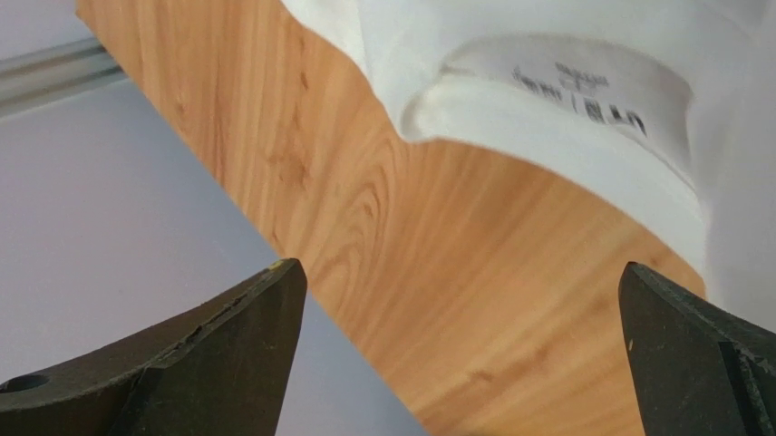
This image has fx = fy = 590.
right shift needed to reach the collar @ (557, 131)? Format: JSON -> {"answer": true}
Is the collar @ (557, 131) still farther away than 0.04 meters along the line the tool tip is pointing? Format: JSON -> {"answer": true}
